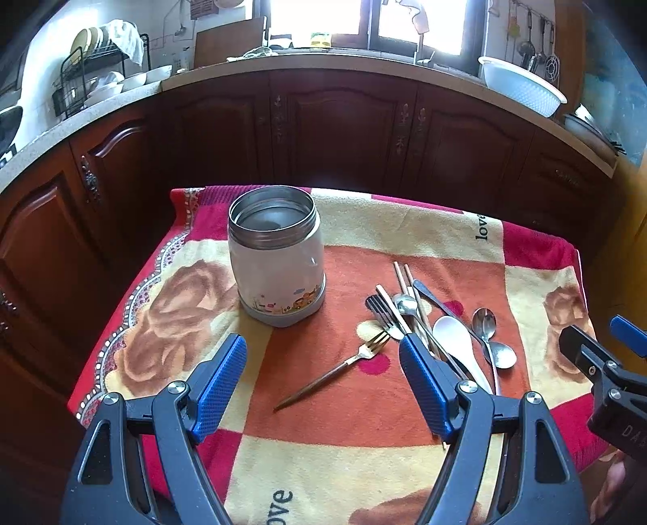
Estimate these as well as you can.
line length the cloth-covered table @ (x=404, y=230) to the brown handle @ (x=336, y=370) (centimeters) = 23.2
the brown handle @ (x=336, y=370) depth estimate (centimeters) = 24.0
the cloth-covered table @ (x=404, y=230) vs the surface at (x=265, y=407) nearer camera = surface at (x=265, y=407)
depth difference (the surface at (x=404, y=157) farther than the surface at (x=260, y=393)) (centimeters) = 43.8
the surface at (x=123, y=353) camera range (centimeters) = 23.4
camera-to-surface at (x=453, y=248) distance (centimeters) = 35.1
